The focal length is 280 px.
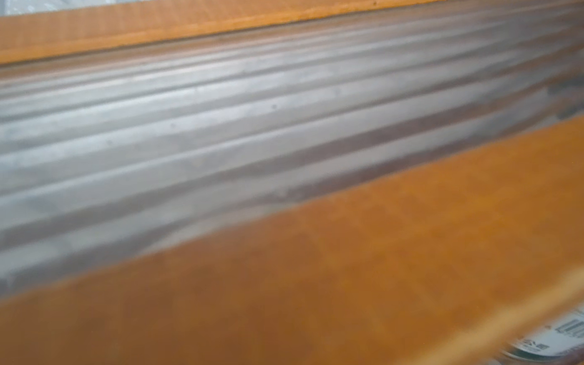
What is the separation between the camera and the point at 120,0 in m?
0.264

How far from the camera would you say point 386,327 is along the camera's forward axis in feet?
0.197

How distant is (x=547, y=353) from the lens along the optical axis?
158 millimetres

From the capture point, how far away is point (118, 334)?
51 millimetres
